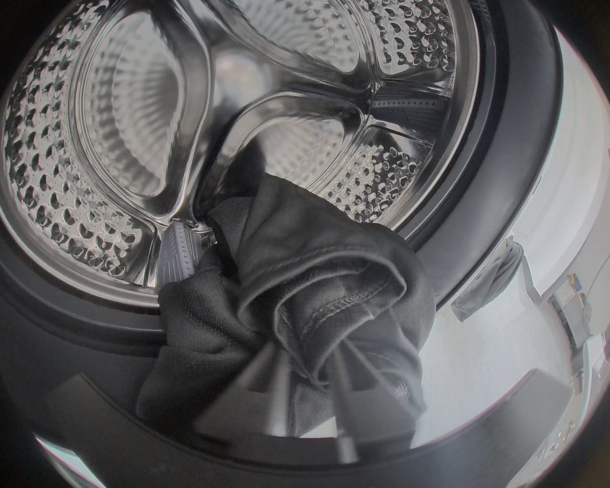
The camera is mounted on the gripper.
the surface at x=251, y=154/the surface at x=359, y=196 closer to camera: the surface at x=251, y=154
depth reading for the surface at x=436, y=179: 11.7 centimeters
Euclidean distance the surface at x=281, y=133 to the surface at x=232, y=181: 11.3 centimeters
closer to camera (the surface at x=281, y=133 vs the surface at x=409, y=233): the surface at x=409, y=233
